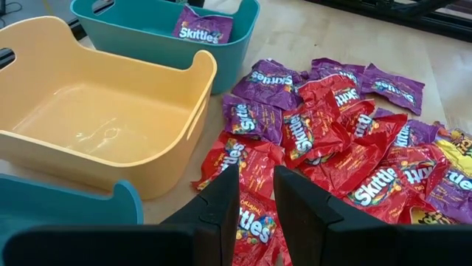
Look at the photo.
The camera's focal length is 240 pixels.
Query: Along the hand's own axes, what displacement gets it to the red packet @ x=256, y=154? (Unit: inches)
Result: right by 0.3 inches; down by 1.8 inches; forward by 4.9 inches
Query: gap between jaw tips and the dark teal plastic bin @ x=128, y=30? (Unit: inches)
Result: approx. 8.8 inches
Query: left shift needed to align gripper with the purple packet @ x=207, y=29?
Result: yes
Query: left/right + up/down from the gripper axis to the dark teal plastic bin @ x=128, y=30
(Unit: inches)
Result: left by 4.9 inches; up by 2.9 inches
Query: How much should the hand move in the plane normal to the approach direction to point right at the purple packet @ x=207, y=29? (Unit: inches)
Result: left by 2.2 inches; up by 3.3 inches
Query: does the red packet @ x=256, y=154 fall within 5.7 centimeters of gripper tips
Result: no
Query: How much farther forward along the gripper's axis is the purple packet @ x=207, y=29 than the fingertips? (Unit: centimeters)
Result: approx. 28.4 centimeters
